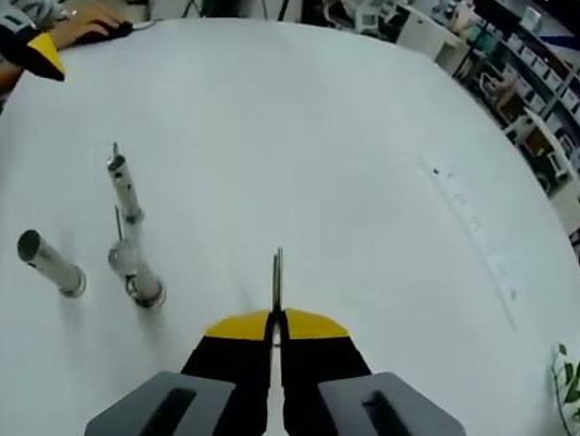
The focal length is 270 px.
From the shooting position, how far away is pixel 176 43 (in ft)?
1.10

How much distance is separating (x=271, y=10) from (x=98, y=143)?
1976 mm

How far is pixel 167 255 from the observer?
179mm

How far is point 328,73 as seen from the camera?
396 millimetres

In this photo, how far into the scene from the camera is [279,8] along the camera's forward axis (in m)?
1.51

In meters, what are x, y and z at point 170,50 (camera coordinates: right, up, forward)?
(-0.181, 0.253, 0.318)

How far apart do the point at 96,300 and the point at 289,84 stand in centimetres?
34.4

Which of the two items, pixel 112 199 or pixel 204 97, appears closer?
pixel 112 199

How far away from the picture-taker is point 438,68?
730mm

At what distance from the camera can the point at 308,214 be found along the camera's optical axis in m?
0.23

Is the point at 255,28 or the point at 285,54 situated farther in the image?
the point at 255,28

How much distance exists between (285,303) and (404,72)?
0.62 metres

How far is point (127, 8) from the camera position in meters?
1.86

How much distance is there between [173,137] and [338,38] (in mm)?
518

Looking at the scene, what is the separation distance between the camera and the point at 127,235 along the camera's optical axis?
17.5cm

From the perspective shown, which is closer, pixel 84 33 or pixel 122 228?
pixel 122 228

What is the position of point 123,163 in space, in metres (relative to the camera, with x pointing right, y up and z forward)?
(-0.099, 0.031, 0.134)

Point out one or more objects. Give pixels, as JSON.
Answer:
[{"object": "cotter pin", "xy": [278, 278]}]
